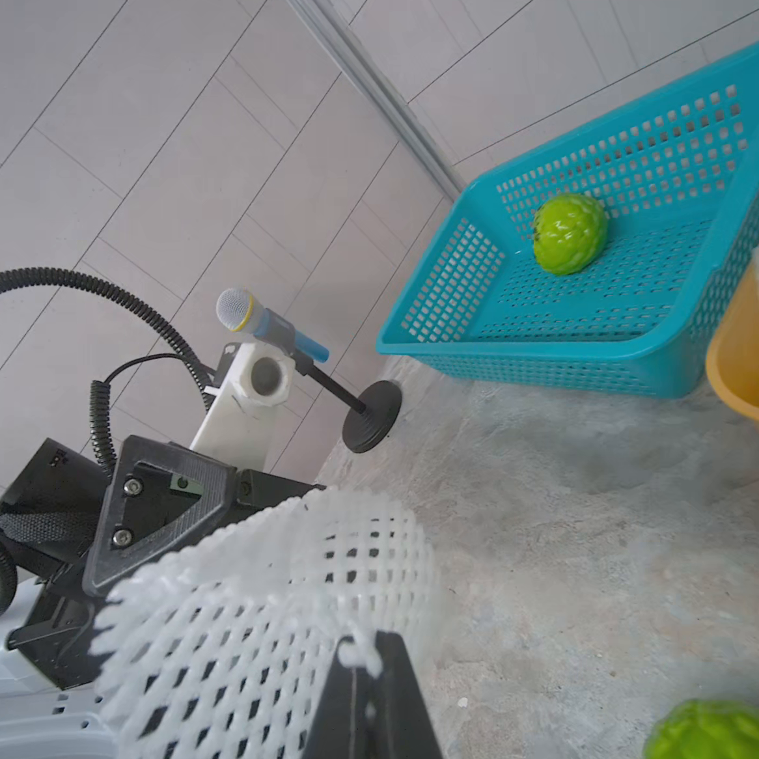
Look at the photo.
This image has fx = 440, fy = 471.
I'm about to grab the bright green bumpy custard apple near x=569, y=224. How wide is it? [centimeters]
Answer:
7.3 cm
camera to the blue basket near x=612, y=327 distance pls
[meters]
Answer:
0.423 m
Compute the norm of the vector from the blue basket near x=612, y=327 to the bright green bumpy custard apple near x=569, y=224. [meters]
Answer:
0.111 m
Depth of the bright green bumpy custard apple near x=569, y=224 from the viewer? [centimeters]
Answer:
45.1 cm
